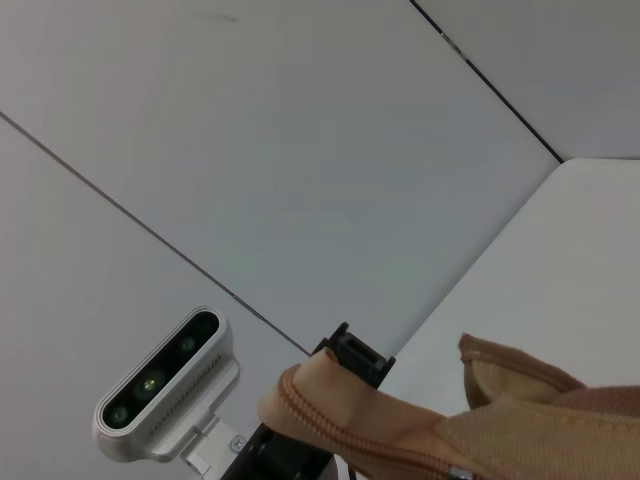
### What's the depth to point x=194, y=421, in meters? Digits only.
0.373

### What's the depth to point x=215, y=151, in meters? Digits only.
0.705

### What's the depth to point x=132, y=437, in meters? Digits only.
0.342

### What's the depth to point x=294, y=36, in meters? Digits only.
0.702

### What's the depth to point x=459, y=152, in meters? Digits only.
0.772

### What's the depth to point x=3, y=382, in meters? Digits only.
0.701

